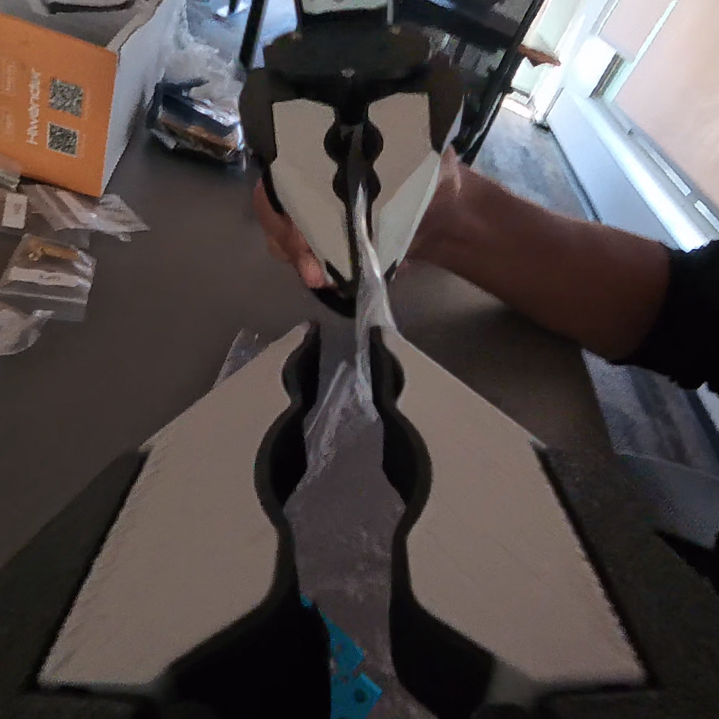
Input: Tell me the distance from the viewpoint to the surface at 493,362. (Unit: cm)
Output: around 41.8 cm
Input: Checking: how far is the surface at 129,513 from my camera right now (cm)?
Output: around 8.2 cm
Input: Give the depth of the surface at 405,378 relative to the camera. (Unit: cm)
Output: around 11.4 cm
